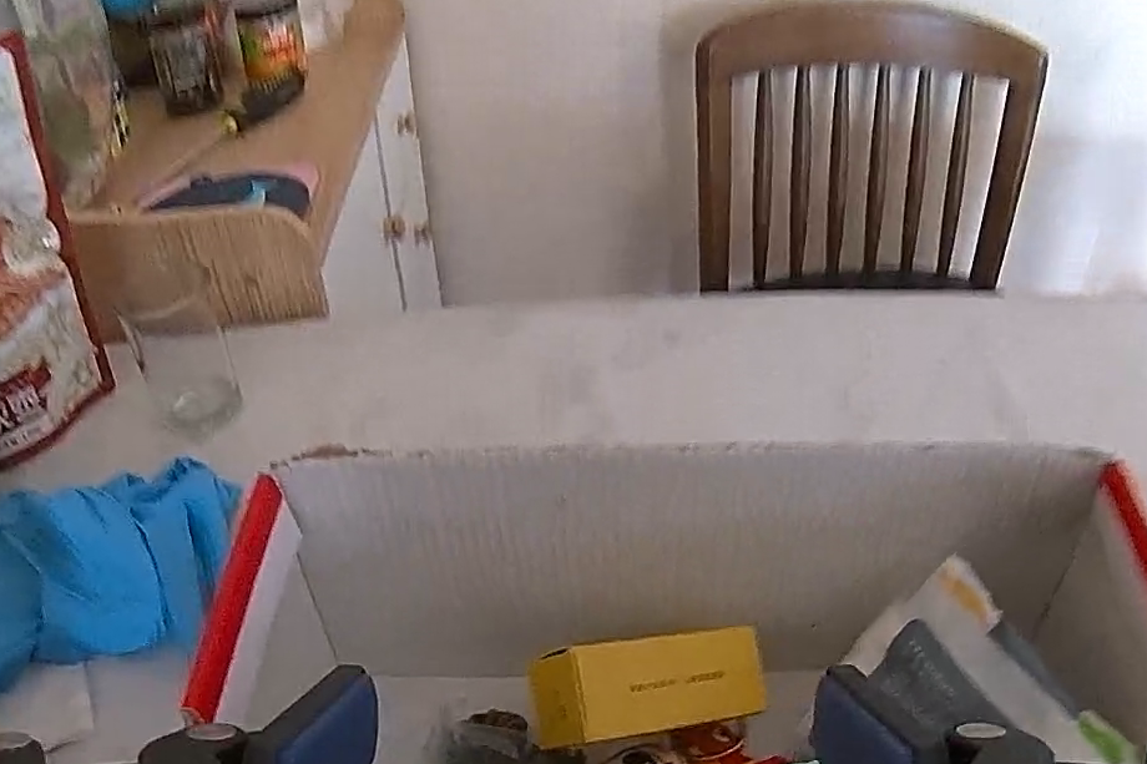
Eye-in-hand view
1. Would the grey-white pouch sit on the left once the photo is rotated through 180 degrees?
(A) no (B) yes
(B)
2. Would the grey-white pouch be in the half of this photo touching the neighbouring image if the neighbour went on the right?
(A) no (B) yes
(B)
